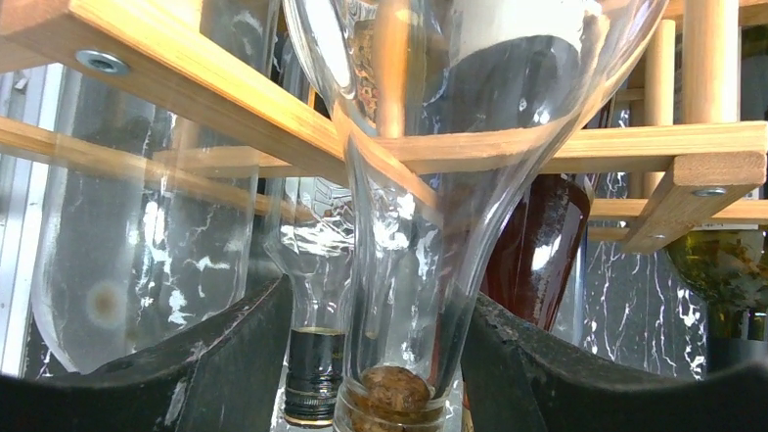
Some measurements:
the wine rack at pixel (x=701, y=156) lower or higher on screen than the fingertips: Higher.
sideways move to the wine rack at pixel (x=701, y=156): Right: 91 mm.
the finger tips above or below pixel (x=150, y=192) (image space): Below.
